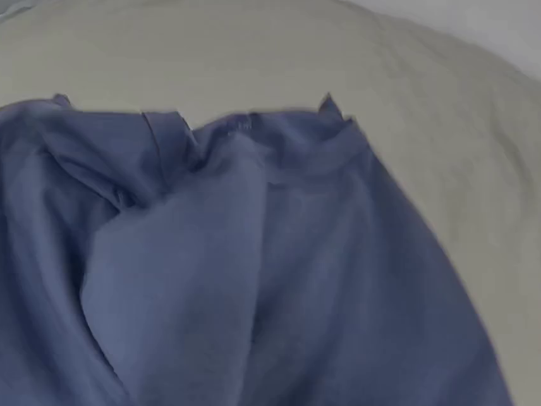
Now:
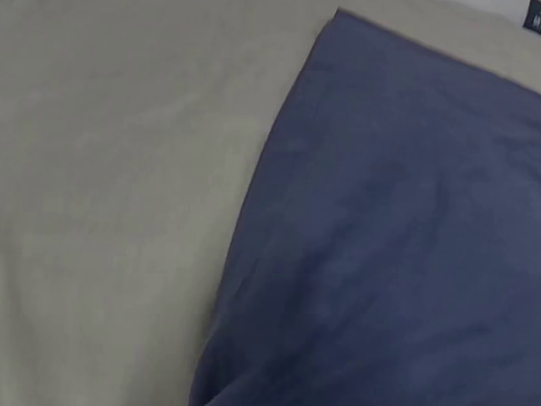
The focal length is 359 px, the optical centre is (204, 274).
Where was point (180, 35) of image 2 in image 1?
[364, 116]
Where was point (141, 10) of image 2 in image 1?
[292, 58]
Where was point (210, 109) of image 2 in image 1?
[452, 263]
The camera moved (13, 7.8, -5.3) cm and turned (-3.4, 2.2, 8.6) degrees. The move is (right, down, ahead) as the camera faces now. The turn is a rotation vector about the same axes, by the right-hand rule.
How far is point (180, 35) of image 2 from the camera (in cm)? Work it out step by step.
Same point in image 1: (364, 116)
Lens distortion: too large to triangulate
Depth: about 32.0 cm
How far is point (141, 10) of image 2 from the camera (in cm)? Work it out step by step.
Same point in image 1: (292, 58)
Lens distortion: too large to triangulate
Depth: about 38.9 cm
